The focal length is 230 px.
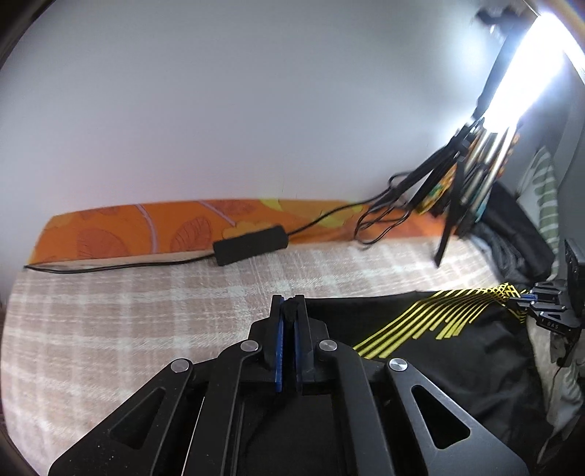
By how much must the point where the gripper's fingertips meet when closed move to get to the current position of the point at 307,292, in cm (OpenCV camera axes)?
(1.6, 0.7, 6.2)

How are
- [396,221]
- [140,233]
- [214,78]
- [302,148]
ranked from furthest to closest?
[396,221]
[302,148]
[140,233]
[214,78]

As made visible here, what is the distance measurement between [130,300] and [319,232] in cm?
20.3

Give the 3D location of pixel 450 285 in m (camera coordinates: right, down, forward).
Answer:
(0.224, 0.057, 0.250)

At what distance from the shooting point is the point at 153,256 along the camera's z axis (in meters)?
0.181

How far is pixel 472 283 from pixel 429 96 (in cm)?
28.6

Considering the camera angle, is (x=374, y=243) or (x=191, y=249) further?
(x=374, y=243)

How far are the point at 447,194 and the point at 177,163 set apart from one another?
18.28 inches

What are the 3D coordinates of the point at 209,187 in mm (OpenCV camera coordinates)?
(-93, -66, 241)

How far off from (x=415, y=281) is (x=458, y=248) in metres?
0.188

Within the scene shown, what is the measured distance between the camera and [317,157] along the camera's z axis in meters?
0.248

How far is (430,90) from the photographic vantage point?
0.193 meters

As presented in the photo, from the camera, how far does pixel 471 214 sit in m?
0.346

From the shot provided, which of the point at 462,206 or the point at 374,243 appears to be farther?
the point at 462,206

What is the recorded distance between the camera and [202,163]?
219mm

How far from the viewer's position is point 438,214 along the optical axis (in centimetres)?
39.1

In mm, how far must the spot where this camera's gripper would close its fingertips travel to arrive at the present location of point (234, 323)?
56

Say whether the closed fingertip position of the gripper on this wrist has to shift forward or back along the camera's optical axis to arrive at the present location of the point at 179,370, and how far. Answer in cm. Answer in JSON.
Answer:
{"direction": "back", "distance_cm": 7.1}

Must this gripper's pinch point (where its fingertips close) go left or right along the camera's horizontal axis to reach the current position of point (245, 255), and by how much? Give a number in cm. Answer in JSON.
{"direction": "left", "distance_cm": 4.0}

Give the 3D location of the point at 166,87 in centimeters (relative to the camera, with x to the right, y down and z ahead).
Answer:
(-11.6, -14.8, 14.9)

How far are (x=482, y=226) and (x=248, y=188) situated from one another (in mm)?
464

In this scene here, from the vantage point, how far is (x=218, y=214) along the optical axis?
233 millimetres

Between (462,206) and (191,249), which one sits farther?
(462,206)

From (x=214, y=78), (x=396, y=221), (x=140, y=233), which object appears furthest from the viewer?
(x=396, y=221)

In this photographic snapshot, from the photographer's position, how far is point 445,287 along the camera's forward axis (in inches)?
9.63

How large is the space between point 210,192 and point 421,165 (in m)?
0.280

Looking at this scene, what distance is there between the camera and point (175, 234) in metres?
0.203
